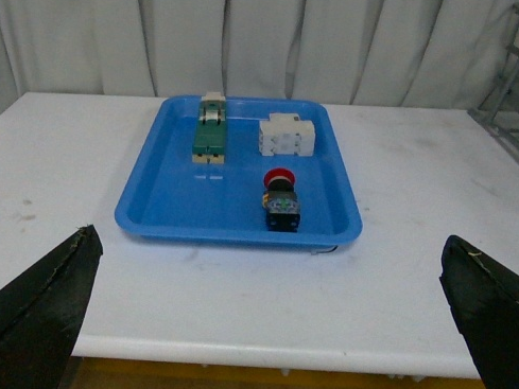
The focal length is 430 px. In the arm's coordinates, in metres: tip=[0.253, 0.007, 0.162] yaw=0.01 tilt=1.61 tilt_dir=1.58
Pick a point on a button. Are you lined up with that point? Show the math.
Button: at (282, 201)
Where the gripper would land, going straight down: below the picture
Gap right in the picture ≈ 0.060 m
Gap up in the picture ≈ 0.300 m
Picture right, in the arm's axes = (cos(yaw), sin(yaw)) = (cos(0.01), sin(0.01)) = (1.000, 0.010)
Picture up, in the arm's axes = (-sin(yaw), cos(yaw)) = (-0.010, 1.000)
Move = gap right × picture right + gap up × picture up = 0.060 × (1.000, 0.010) + 0.300 × (-0.010, 1.000) = (0.057, 0.301) m
New position = tip + move = (0.253, 0.007) + (0.057, 0.301) = (0.310, 0.308) m
Length of the move = √(0.057² + 0.301²) = 0.306 m
Lined up (within 0.02 m)? 0.306 ≥ 0.02, so no
